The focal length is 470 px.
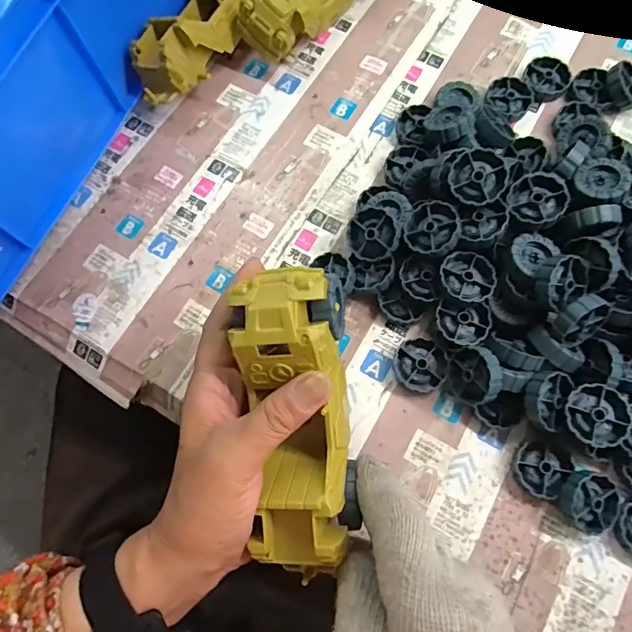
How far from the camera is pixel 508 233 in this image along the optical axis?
0.342 metres

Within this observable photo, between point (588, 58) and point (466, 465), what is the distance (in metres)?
0.384

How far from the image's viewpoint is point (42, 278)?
0.392m

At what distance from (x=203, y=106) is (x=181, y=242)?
0.452 ft

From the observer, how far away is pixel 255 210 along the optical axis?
39.7 cm

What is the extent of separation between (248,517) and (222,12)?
0.409 metres

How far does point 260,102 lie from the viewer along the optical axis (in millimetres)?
434

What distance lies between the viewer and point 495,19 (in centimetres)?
44.4

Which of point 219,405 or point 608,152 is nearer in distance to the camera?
point 219,405

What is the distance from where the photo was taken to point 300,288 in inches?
9.77

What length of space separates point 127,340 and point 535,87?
40.5cm

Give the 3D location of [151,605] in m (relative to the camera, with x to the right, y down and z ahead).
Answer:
(-0.085, 0.150, 0.245)

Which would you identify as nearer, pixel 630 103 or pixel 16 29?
pixel 16 29

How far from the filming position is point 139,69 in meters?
0.406

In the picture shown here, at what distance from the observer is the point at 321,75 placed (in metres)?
0.437

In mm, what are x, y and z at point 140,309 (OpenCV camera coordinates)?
(-140, -5, 377)

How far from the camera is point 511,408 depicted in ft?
1.091

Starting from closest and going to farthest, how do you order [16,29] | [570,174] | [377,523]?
1. [377,523]
2. [16,29]
3. [570,174]

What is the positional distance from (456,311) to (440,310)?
1.2 cm

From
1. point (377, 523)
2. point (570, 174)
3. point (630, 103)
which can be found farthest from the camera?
point (630, 103)

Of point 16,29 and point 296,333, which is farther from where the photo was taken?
point 16,29

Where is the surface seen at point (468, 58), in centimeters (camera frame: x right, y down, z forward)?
(14.0, -23.6, 43.5)

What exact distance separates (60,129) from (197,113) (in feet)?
0.381
